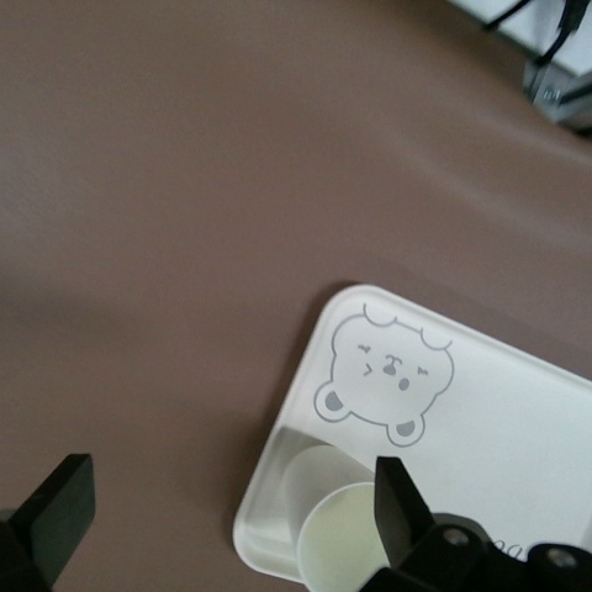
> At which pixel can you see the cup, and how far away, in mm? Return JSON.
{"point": [341, 542], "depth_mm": 267}
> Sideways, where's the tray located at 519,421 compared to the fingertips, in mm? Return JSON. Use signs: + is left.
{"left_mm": -214}
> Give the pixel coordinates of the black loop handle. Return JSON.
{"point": null}
